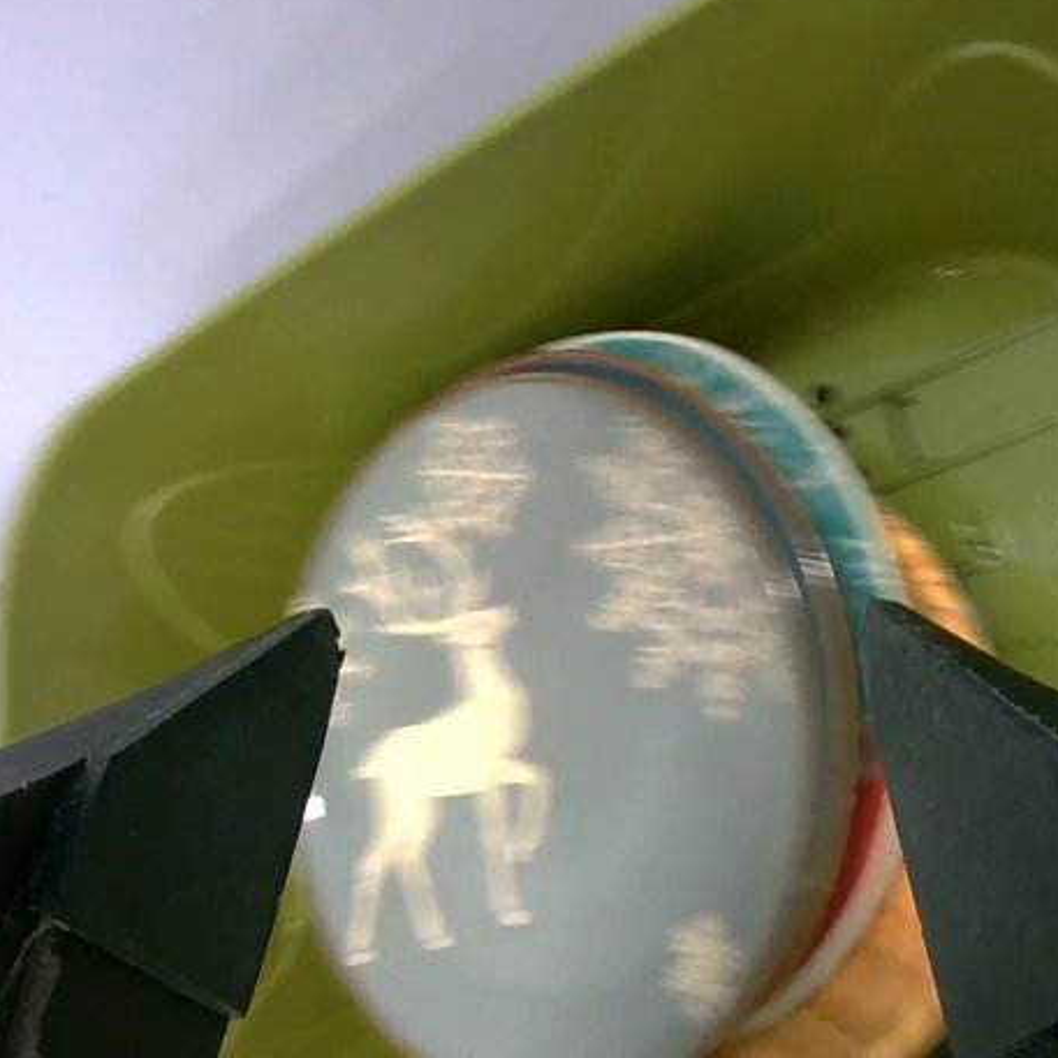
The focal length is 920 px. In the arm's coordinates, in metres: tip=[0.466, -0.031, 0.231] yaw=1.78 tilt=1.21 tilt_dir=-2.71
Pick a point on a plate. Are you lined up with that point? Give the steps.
Plate: at (570, 848)
Spot straight below the gripper: (779, 669)
Gap right in the picture: about -0.060 m
Gap up in the picture: about -0.042 m
Picture right, in the arm's axes = (cos(yaw), sin(yaw)) = (cos(1.78), sin(1.78)) = (-0.208, 0.978)
Picture up, in the arm's axes = (-sin(yaw), cos(yaw)) = (-0.978, -0.208)
Move = gap right * picture right + gap up * picture up = -0.060 * (-0.208, 0.978) + (-0.042) * (-0.978, -0.208) = (0.054, -0.050) m
Target = tip + move = (0.466, -0.031) + (0.054, -0.050) = (0.520, -0.081) m
Length of the move = sqrt(0.054^2 + (-0.050)^2) = 0.074 m
Lined up (within 0.02 m)? 0.074 >= 0.02, so no
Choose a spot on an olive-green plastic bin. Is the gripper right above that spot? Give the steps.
Olive-green plastic bin: at (1019, 200)
Spot straight below the gripper: (779, 669)
Gap right in the picture: about 0.062 m
Gap up in the picture: about 0.138 m
Picture right, in the arm's axes = (cos(yaw), sin(yaw)) = (cos(1.78), sin(1.78)) = (-0.208, 0.978)
Picture up, in the arm's axes = (-sin(yaw), cos(yaw)) = (-0.978, -0.208)
Move = gap right * picture right + gap up * picture up = 0.062 * (-0.208, 0.978) + 0.138 * (-0.978, -0.208) = (-0.148, 0.032) m
Target = tip + move = (0.466, -0.031) + (-0.148, 0.032) = (0.318, 0.001) m
Length of the move = sqrt((-0.148)^2 + 0.032^2) = 0.151 m
Lined up (within 0.02 m)? 0.151 >= 0.02, so no
